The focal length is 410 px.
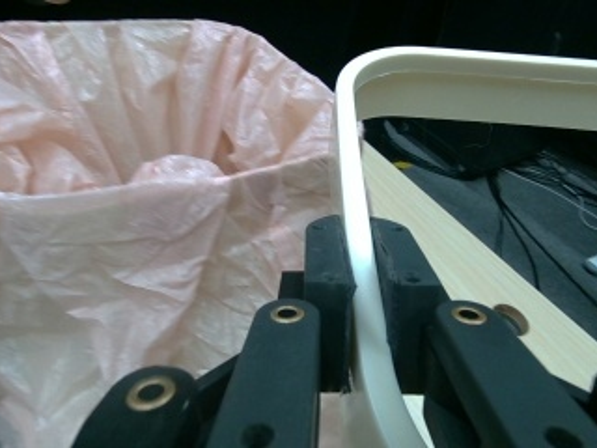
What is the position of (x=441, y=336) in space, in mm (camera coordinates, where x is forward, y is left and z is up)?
(66, -24, -19)

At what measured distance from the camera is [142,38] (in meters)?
0.26

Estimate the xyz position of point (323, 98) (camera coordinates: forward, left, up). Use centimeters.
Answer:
(21.2, -1.4, 6.6)

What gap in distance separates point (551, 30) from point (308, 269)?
1.77 m

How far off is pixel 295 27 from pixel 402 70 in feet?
5.09

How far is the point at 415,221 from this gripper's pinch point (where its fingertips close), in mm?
549

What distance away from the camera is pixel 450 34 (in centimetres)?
162.7

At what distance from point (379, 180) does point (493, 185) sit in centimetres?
147.8

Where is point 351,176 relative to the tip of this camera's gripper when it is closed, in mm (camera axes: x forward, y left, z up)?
(4, -1, 20)

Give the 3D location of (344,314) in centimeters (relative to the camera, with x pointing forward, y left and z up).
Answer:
(7.7, -0.9, -1.7)

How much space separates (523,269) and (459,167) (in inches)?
23.63

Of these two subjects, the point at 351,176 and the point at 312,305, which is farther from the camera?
the point at 351,176

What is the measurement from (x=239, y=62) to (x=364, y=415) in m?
0.25

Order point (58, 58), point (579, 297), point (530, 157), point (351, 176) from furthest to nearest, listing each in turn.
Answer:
1. point (530, 157)
2. point (579, 297)
3. point (58, 58)
4. point (351, 176)

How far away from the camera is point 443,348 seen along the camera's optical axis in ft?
0.21

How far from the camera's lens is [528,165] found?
2146 mm

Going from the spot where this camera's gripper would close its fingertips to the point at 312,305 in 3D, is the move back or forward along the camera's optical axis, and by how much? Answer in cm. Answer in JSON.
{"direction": "back", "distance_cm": 3.5}

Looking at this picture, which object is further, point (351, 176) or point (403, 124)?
point (403, 124)

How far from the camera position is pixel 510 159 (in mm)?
2013

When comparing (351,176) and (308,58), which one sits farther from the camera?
(308,58)

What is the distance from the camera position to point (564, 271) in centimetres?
155.1

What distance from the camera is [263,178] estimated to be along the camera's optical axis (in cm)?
17.2

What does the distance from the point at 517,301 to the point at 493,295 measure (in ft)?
0.11

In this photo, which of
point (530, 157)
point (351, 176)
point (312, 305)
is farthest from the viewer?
point (530, 157)

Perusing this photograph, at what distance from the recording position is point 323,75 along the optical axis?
178.2 centimetres

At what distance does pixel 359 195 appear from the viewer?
10.7cm

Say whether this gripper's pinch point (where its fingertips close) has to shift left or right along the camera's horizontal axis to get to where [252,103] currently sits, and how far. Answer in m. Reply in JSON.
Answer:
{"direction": "left", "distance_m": 0.042}
